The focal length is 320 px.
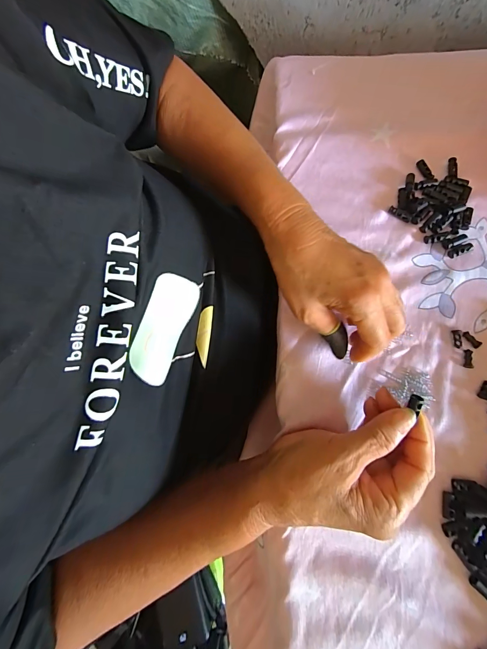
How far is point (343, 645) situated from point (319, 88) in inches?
20.87

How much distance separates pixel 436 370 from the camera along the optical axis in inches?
11.35

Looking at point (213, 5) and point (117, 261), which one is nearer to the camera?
point (117, 261)

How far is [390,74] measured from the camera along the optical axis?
1.119ft

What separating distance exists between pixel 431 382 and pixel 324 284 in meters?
0.150

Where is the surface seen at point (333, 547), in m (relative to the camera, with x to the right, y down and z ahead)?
(0.073, 0.171, 0.276)

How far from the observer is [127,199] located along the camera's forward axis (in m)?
0.201

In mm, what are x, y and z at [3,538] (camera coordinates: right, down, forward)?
(-120, 104, 189)

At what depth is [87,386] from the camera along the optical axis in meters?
0.203

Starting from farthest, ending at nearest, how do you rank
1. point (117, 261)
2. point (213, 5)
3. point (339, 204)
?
point (213, 5) > point (339, 204) > point (117, 261)

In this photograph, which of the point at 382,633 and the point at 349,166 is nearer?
the point at 382,633

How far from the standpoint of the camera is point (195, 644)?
1.850 ft

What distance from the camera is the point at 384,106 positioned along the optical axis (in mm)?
332

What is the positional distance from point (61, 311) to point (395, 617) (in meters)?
0.317

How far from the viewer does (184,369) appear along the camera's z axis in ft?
0.853

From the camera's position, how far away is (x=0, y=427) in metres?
0.171

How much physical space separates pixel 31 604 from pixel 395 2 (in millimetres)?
907

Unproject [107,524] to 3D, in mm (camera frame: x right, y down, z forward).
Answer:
(-95, 138, 261)

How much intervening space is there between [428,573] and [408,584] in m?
0.017

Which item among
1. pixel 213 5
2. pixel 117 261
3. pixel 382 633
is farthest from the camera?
pixel 213 5

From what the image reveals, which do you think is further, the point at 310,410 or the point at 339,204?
the point at 339,204

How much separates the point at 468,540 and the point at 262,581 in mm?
194

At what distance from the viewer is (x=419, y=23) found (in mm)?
505
